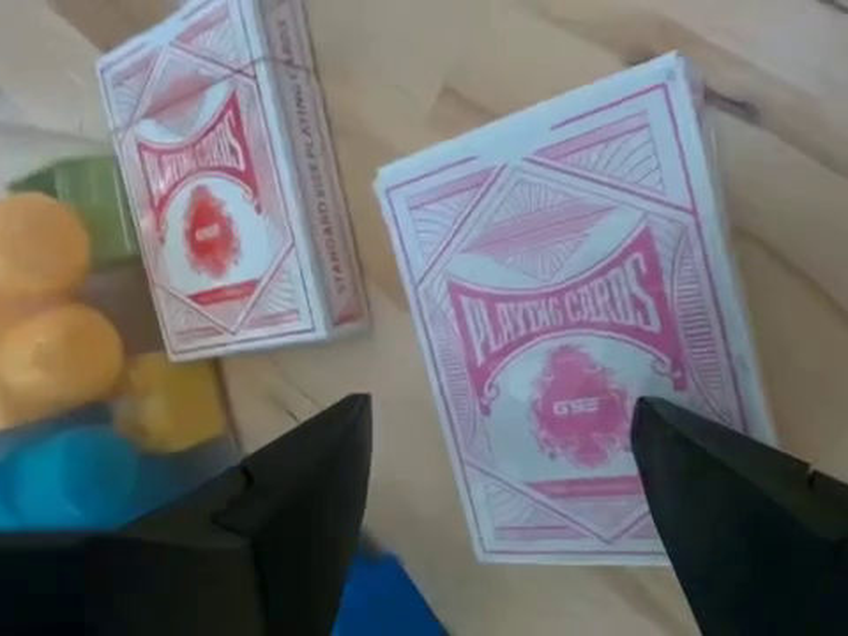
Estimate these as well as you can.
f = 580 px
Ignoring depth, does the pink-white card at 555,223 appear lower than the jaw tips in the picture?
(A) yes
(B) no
B
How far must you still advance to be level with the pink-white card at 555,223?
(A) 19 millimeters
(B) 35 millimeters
A
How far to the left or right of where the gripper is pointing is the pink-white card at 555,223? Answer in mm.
10 millimeters to the right
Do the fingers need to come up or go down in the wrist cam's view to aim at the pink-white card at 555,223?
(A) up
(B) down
A
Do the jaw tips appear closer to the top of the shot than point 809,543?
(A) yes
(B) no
A
